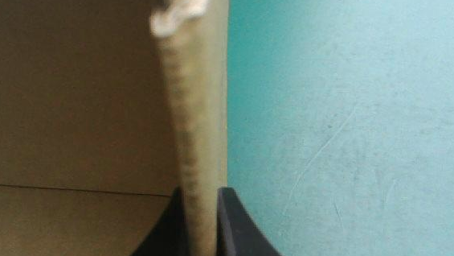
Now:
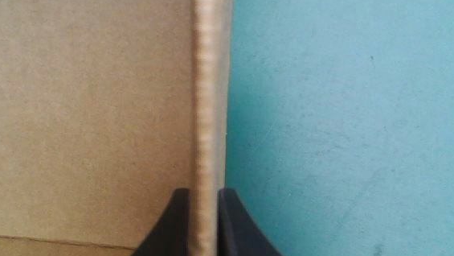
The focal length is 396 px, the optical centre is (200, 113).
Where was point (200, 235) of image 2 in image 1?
moved
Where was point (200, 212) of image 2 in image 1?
moved
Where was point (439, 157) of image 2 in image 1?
out of view
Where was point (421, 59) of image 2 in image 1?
out of view
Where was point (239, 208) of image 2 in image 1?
on the gripper
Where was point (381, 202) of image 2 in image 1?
out of view
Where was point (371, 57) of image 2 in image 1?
out of view
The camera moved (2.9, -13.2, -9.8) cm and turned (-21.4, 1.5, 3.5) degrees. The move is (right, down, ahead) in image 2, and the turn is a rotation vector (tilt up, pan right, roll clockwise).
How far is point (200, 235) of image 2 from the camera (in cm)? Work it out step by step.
Same point in image 1: it moved, so can't triangulate
Estimated depth ≈ 8.9 cm
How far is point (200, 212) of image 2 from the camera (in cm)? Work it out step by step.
Same point in image 1: it moved, so can't triangulate
Estimated depth ≈ 8.8 cm
